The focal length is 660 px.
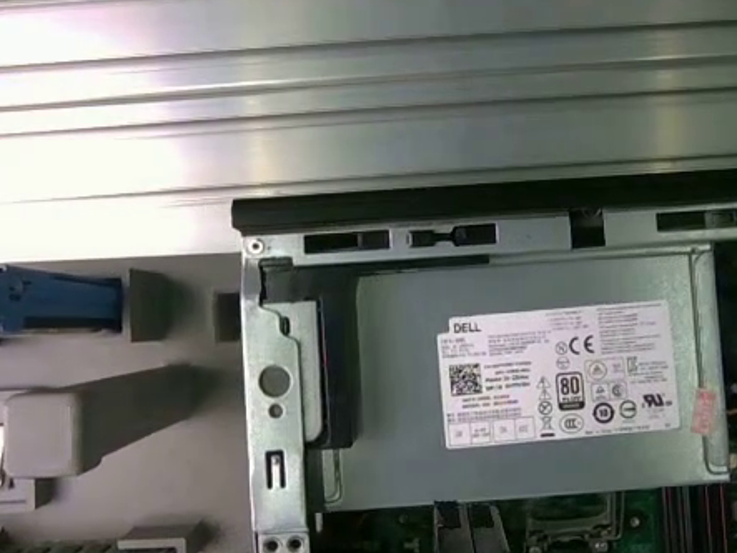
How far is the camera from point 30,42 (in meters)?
0.399

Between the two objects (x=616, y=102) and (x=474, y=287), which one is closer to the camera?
(x=474, y=287)

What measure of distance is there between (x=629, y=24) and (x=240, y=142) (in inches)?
9.40

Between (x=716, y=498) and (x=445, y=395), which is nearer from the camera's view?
(x=445, y=395)

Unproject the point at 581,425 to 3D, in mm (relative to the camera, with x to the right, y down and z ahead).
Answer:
(70, 49, 210)

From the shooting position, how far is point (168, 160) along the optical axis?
0.390 m

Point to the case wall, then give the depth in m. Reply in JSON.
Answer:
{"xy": [278, 375], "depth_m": 0.204}

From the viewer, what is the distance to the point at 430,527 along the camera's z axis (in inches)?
13.68

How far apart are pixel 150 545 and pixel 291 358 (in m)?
0.206

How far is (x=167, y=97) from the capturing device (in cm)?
39.2

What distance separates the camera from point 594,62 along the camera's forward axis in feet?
1.237

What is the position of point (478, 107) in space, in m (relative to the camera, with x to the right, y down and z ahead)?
(0.064, -0.098, 0.380)

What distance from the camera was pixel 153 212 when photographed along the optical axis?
389 millimetres

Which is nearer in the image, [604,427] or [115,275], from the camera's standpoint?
[604,427]

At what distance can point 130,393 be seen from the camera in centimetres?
29.0

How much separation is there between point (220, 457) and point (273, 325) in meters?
0.196

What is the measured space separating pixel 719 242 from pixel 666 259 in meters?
0.018

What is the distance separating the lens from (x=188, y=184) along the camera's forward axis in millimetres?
388
